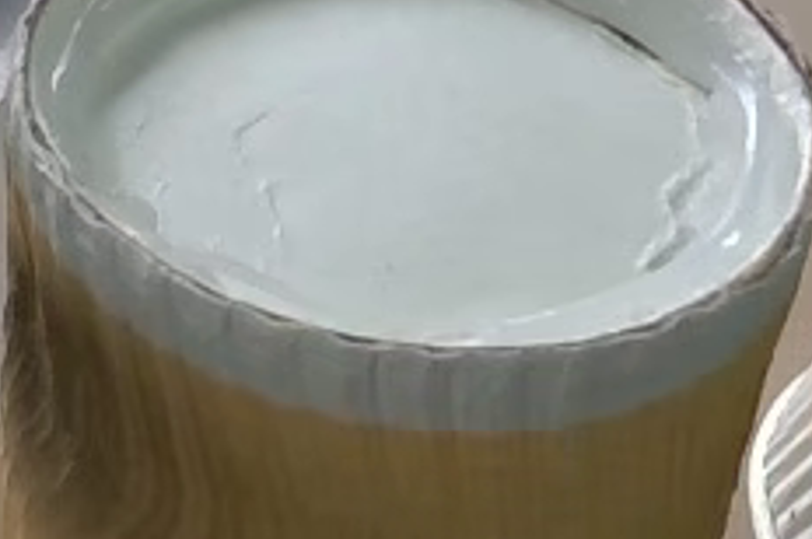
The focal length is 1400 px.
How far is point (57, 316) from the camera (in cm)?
8.8
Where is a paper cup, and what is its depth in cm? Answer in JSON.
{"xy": [421, 183], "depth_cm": 9.0}
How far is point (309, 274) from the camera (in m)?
0.08
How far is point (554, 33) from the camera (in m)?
0.10
